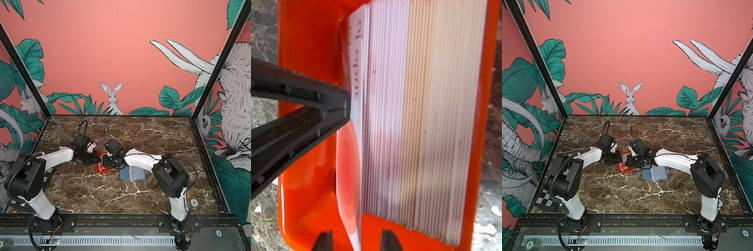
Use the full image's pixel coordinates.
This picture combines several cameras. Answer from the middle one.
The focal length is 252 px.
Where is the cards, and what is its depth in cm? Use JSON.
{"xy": [425, 109], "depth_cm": 9.3}
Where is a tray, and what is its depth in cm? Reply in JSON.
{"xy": [308, 24], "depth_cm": 13.3}
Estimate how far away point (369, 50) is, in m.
0.10
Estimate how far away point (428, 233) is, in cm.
9.7
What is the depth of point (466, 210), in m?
0.09
